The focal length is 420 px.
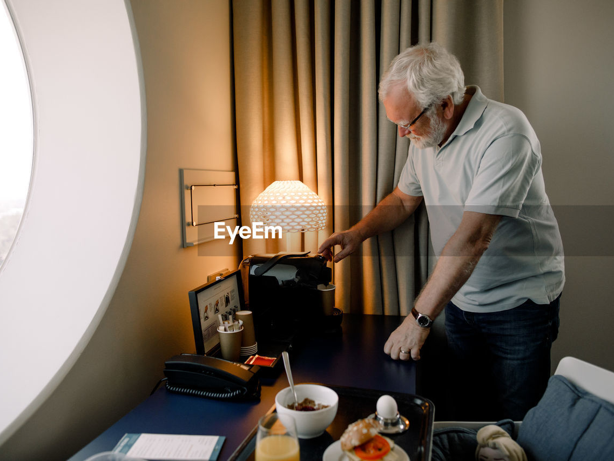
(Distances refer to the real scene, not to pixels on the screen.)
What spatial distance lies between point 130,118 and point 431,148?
1044 millimetres

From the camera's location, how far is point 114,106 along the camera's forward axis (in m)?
1.22

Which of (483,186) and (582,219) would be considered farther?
(582,219)

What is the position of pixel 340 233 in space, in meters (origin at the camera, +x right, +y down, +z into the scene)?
(0.14, 0.01, 1.77)

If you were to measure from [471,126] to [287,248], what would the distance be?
919mm

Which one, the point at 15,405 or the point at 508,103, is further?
the point at 508,103

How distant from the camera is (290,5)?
6.23 feet

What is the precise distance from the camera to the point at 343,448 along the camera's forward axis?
31.1 inches

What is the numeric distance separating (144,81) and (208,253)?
716 millimetres

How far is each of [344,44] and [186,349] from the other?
4.55ft

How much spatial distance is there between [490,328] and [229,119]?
1.39 m

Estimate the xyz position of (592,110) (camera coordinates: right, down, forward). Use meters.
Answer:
(1.18, -0.50, 1.76)

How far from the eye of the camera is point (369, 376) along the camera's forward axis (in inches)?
49.0

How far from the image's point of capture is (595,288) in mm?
1853

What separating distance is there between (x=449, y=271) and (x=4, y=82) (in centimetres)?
141

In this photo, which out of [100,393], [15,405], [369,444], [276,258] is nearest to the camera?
[369,444]

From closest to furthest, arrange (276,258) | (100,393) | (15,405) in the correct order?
(15,405)
(100,393)
(276,258)

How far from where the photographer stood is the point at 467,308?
62.1 inches

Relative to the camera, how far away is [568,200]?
182cm

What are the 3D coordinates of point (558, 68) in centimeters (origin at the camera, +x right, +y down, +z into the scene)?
(105, -67, 178)

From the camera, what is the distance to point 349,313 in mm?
1889

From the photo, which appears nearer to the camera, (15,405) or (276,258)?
(15,405)

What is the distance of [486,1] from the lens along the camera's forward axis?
169cm
